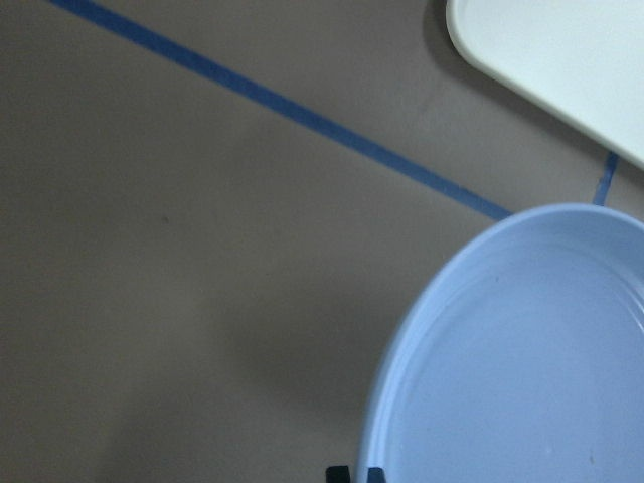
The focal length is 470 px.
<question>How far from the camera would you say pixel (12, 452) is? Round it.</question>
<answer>9 in</answer>
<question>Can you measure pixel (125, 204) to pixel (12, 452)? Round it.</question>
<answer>5 in</answer>
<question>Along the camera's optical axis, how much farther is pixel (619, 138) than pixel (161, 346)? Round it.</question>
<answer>3 in</answer>
